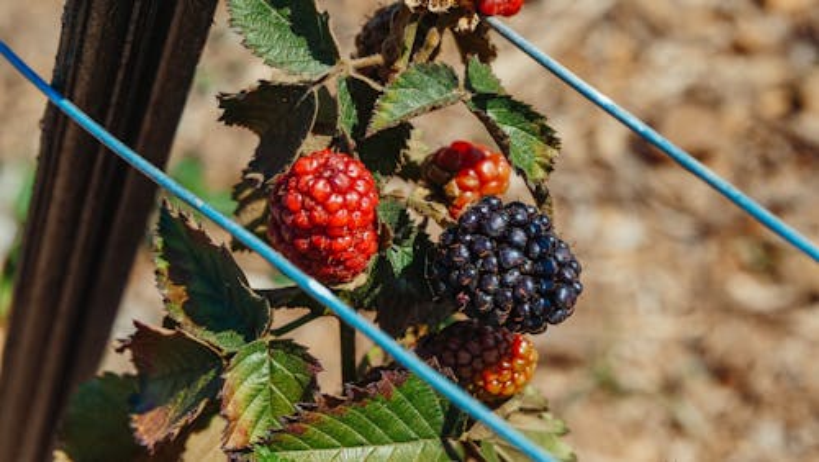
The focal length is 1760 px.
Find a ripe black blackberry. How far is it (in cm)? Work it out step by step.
Pixel: (506, 267)
Edges: (441, 235), (575, 300)
Size in the image = √((575 - 441)² + (300 - 235)²) = 149 px
Real size ≈ 2.5 cm
Depth = focal length × real size / size in the image = 1760 × 2.5 / 149 = 29.5 cm
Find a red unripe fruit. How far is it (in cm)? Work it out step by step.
Pixel: (325, 215)
Edges: (316, 153), (334, 282)
Size in the image = √((334 - 316)² + (282 - 153)²) = 130 px
Real size ≈ 2.2 cm
Depth = focal length × real size / size in the image = 1760 × 2.2 / 130 = 29.8 cm
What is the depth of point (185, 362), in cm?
30.8
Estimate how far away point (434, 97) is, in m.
0.29
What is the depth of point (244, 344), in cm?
29.7
